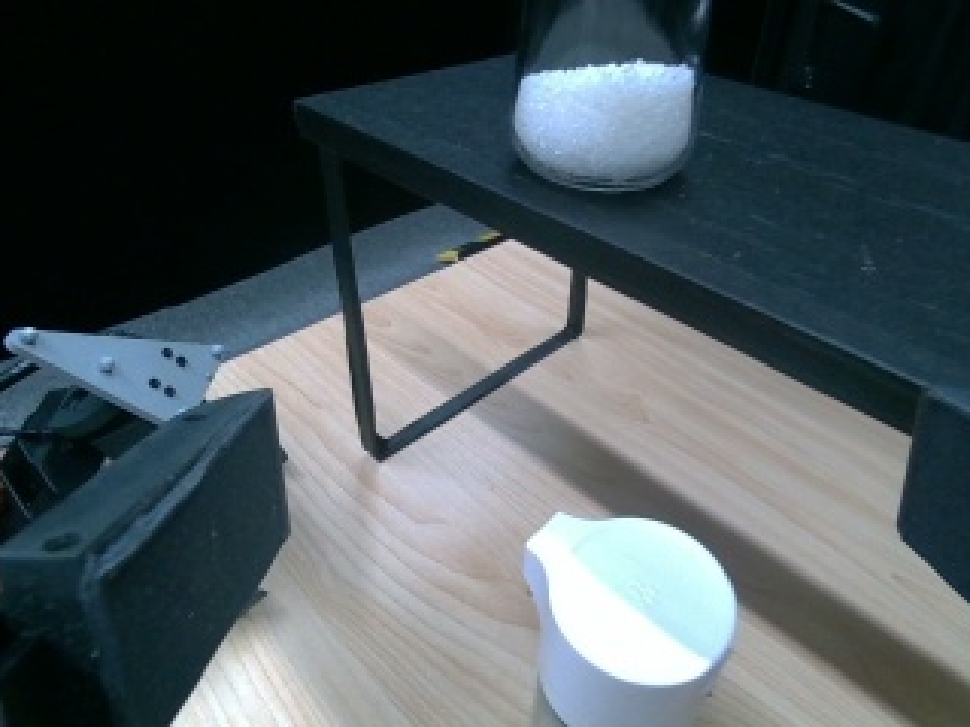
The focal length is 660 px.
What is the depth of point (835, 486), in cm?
41.2
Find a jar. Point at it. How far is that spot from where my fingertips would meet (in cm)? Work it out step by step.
Where the fingertips would meet: pixel (582, 402), depth: about 11.2 cm
Jar: pixel (607, 53), depth: about 20.5 cm
Forward = object depth - fingertip depth = 20.5 - 11.2 = 9.3 cm
Right of the fingertips: about 1.5 cm
Down from the fingertips: about -10.4 cm
Distance = sqrt(forward^2 + right^2 + down^2) = sqrt(9.3^2 + 1.5^2 + (-10.4)^2) = 14.0 cm
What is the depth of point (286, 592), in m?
0.336
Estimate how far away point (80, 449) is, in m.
0.286
